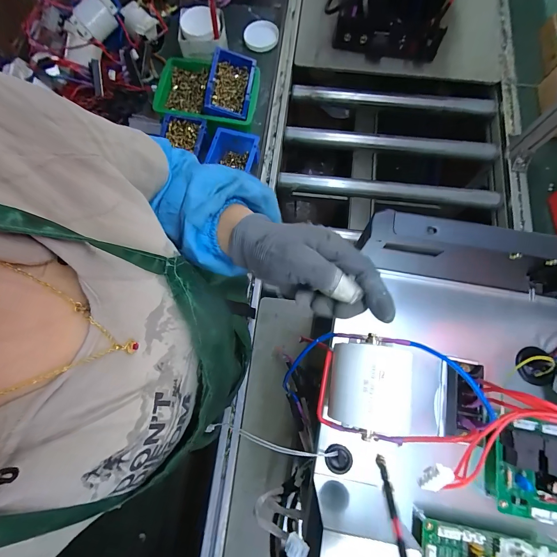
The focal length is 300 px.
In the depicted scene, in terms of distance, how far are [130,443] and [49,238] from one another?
0.492ft

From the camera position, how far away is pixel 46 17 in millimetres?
735

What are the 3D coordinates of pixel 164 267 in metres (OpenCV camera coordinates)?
(-0.095, -0.009, 0.247)

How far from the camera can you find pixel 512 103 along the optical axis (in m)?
0.889

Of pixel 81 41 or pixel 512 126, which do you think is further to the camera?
pixel 512 126

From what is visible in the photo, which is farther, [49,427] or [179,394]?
[179,394]

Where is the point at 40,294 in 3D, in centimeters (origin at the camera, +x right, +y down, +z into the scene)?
(-14.6, 1.0, 18.1)

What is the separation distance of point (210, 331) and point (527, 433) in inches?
13.05

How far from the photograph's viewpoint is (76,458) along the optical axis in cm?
18.4

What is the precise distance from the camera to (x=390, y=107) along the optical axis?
0.902 metres

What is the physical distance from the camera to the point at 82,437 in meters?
0.189

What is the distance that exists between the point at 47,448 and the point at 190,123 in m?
0.718

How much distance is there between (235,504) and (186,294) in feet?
1.778

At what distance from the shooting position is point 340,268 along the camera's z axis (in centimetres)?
24.0

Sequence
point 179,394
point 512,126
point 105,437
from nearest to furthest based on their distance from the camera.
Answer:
point 105,437 → point 179,394 → point 512,126

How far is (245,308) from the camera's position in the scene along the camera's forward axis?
0.568 metres

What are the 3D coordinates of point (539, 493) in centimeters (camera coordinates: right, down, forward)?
(25.4, 20.8, 28.8)

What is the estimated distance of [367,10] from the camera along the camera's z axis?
2.614 feet

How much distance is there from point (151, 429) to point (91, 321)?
3.75 inches

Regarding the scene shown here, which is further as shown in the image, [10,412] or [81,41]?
[81,41]

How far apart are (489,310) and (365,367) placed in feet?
0.827

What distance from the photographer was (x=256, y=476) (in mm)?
599

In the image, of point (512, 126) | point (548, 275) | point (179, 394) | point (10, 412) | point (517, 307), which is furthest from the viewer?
point (512, 126)
